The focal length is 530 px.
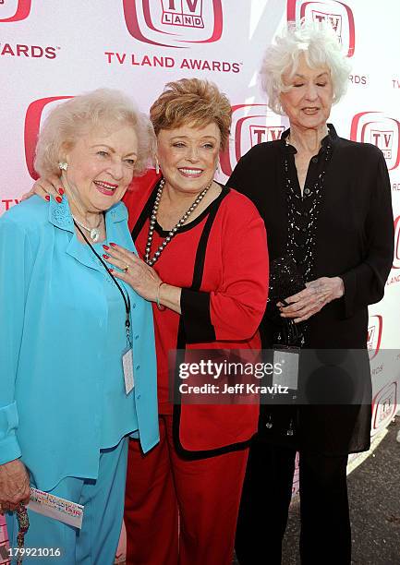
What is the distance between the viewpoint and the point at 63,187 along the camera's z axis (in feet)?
5.18

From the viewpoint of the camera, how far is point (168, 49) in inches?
89.9

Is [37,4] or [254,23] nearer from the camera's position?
[37,4]

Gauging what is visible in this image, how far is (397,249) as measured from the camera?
12.2 feet

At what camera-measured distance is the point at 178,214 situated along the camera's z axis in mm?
1855

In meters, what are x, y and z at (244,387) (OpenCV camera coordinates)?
(0.16, 0.37, 1.88)

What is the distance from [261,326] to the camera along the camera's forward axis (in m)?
2.09

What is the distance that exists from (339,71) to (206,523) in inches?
69.9

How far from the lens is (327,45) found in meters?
2.02

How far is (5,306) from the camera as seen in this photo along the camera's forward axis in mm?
1373

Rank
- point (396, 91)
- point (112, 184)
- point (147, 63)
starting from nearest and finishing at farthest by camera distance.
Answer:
point (112, 184) < point (147, 63) < point (396, 91)

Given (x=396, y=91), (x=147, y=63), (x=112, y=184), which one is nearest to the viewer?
(x=112, y=184)

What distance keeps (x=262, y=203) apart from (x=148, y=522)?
4.37 feet

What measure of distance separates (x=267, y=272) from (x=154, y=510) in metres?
1.06

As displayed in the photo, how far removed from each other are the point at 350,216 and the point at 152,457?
3.81 feet

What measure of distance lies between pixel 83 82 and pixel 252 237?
3.09ft

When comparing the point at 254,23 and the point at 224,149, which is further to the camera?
the point at 254,23

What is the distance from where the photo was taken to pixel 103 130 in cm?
154

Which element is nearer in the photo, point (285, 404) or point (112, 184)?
point (112, 184)

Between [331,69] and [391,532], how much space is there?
224cm

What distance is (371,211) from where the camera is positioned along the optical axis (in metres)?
2.03

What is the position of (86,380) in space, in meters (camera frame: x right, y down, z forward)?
(-0.32, 0.28, 1.51)

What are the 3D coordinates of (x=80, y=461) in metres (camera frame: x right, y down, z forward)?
(-0.35, 0.52, 1.55)
